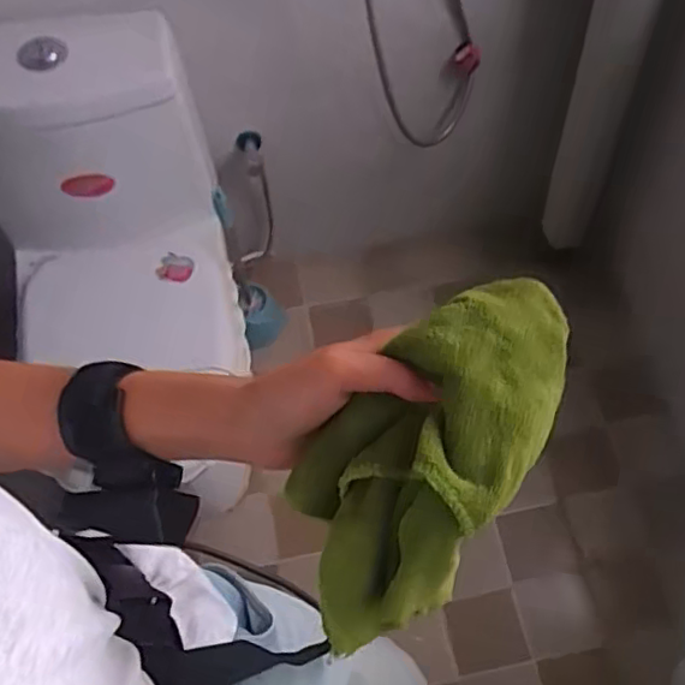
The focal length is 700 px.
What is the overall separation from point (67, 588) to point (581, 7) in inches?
59.27

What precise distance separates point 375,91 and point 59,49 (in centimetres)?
54.8

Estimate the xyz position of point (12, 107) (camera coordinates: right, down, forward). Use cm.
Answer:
(-50.0, -34.7, 122.6)

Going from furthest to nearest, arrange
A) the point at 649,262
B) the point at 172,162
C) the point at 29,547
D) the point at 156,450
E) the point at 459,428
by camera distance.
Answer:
the point at 649,262 > the point at 172,162 > the point at 156,450 > the point at 459,428 > the point at 29,547

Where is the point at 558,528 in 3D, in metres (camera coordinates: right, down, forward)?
(0.468, 0.404, 1.443)

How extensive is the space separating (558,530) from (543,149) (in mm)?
888

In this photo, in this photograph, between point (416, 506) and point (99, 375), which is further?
point (99, 375)

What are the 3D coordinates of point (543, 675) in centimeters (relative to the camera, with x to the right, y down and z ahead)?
(39.8, 66.2, 127.9)

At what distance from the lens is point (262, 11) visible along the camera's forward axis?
1339mm

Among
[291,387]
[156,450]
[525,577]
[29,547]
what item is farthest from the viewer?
[525,577]

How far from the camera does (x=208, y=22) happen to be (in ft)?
4.475

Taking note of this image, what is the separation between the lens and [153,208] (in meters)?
1.296

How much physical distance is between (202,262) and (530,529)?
2.817 ft

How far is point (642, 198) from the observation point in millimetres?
1617

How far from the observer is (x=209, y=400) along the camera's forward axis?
0.347m

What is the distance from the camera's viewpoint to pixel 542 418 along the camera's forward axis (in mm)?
303

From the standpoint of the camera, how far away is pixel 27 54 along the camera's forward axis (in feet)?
3.914

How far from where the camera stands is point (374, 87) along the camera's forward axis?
142.2 cm

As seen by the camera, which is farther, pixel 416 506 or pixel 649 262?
pixel 649 262

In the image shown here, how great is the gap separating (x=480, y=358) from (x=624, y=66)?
1.490 metres

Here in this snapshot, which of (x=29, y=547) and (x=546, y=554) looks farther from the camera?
(x=546, y=554)

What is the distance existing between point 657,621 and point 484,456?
1.223m

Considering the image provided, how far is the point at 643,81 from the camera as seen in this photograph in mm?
1543
